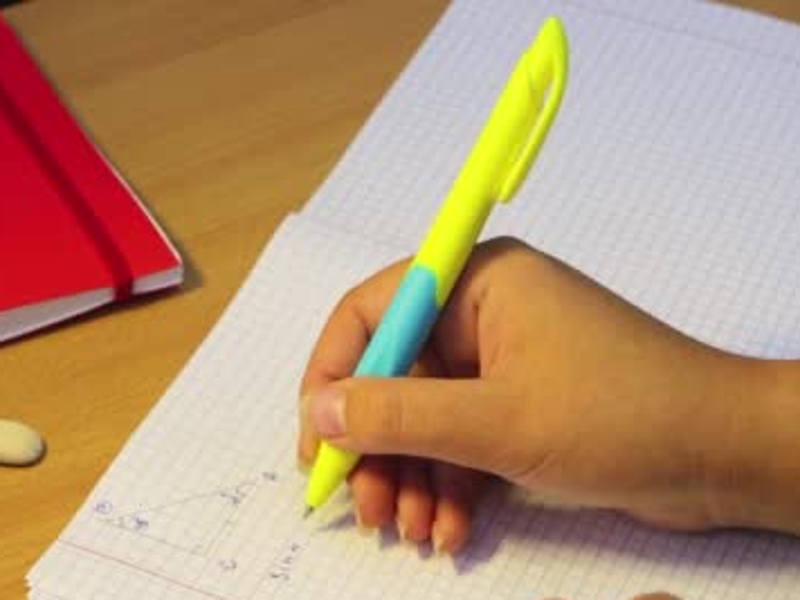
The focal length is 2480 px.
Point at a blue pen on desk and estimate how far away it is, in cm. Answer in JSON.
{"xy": [459, 225], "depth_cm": 60.6}
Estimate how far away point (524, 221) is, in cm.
69.0
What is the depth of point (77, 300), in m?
0.654
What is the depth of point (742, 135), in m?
0.719
